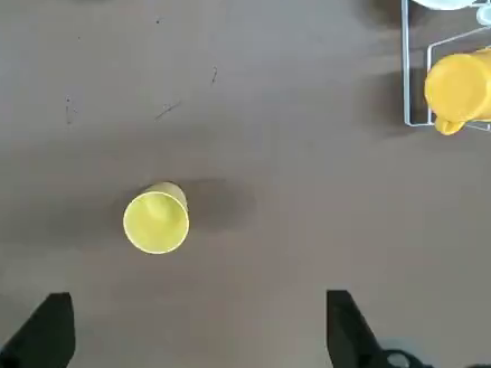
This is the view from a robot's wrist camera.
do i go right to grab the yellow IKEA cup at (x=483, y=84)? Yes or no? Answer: yes
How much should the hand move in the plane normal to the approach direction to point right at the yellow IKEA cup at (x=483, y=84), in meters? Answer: right 0.244 m and up 0.079 m
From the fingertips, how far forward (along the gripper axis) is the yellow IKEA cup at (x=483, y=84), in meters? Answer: around 0.253 m
